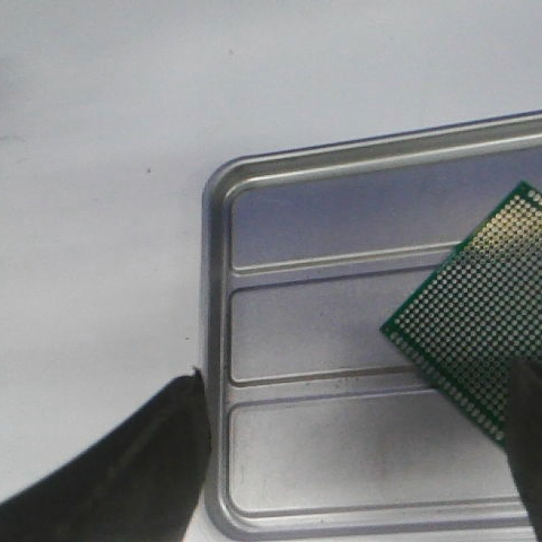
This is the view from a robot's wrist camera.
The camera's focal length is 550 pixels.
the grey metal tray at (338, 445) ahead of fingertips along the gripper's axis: 0.062 m
